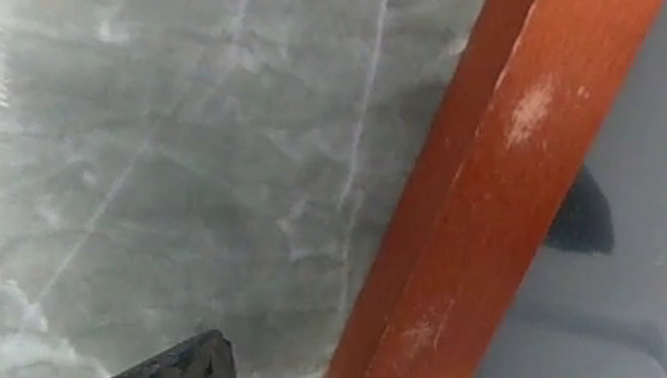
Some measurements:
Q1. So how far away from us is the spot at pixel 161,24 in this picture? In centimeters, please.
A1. roughly 14.3 cm

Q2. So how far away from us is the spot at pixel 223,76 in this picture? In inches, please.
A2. roughly 5.8 in

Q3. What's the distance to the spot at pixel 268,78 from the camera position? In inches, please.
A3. roughly 5.8 in

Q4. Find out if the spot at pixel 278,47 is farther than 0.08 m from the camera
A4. yes

